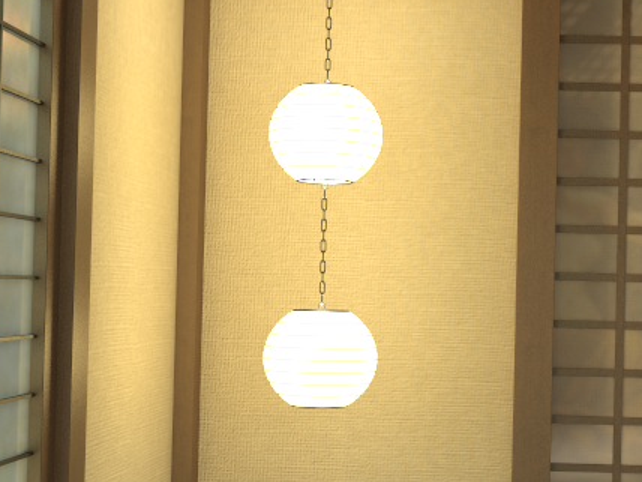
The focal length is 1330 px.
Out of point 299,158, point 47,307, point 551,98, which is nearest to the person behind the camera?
point 47,307

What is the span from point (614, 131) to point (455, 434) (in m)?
1.29

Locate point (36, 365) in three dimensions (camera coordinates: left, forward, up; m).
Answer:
(0.72, 3.53, -0.32)

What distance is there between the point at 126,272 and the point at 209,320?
2.51ft

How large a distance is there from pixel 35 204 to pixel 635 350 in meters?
2.41

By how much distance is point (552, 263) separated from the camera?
4797mm

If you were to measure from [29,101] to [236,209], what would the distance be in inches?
63.2

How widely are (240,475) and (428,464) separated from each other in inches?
27.4

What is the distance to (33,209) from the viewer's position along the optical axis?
3.53 meters

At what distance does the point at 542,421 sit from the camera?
4.78 m

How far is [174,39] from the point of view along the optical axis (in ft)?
15.9

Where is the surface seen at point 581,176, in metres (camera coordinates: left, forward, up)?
(-0.98, 4.97, 0.25)

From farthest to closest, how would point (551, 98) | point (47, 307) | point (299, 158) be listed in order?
point (551, 98) → point (299, 158) → point (47, 307)

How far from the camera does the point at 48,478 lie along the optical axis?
3.58m

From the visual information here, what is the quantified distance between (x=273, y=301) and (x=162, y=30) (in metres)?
1.05

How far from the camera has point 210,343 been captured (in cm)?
500

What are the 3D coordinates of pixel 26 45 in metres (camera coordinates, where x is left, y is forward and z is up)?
(0.73, 3.45, 0.49)

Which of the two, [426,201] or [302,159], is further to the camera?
[426,201]

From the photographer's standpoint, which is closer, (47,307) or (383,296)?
(47,307)

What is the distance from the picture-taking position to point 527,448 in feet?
15.7

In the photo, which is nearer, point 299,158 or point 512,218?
point 299,158

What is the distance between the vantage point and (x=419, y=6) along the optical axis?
195 inches

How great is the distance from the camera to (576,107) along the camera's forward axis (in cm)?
499
